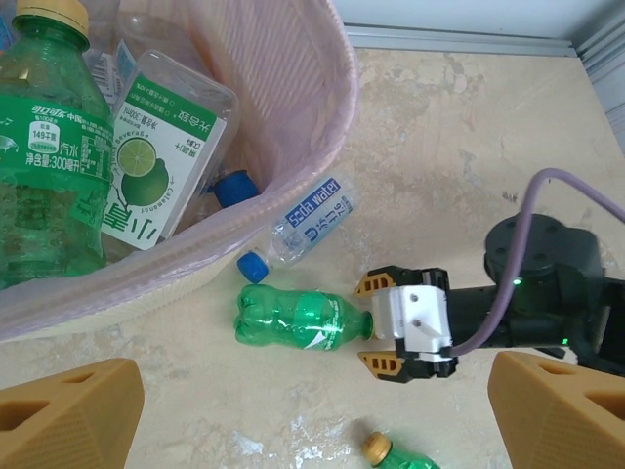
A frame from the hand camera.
Would shifting the yellow cap seen at (72, 15) to the left, in the camera's view, reduce its clearance from the blue cap seen at (250, 264)?
no
If a loop walks image rows from top to bottom, which of the blue cap seen at (250, 264) or the yellow cap seen at (72, 15) does it hit last?
the blue cap
If my eyes are on the yellow cap seen at (72, 15) and I'm where the camera is, should I glance left or right to spot the green bottle seen at (300, 319)?
right
If the image is read out row by row starting from the top, is the blue cap seen at (250, 264) reached before the yellow cap seen at (72, 15)?
no
Would a leftward sideways sweep of the gripper, in the camera's view, be the direction that could clip the blue cap seen at (250, 264)?
yes
